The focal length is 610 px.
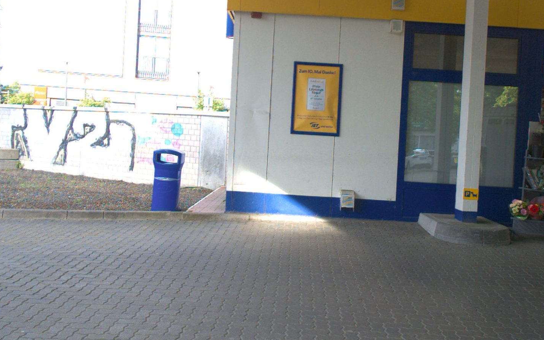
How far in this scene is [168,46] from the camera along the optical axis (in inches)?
1564

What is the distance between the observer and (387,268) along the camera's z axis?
663cm

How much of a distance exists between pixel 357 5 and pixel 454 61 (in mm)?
1738

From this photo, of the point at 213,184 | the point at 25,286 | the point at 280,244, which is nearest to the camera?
the point at 25,286

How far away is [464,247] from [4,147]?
15848mm

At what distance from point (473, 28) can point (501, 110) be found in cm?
151

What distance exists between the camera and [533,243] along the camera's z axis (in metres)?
7.96

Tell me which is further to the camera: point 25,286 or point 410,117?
point 410,117

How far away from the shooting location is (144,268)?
257 inches

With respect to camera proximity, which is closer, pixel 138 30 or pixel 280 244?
pixel 280 244

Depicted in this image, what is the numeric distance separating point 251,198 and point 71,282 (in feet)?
12.3

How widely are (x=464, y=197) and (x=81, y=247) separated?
199 inches

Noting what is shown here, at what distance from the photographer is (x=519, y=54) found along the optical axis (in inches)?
360

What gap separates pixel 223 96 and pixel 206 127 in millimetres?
26402

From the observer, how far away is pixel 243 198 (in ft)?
30.6

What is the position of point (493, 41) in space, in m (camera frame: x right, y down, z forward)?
(3.37, -1.86, 9.14)

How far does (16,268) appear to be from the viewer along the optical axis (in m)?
6.49

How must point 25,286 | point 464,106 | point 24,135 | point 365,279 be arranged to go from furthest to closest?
point 24,135 → point 464,106 → point 365,279 → point 25,286

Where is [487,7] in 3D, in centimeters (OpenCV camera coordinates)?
(292, -210, 814)

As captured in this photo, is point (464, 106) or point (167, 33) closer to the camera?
point (464, 106)

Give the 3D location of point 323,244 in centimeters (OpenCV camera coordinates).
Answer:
(64, 89, 763)

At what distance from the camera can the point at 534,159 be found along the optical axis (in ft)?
27.5

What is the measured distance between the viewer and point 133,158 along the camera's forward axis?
15.6 m
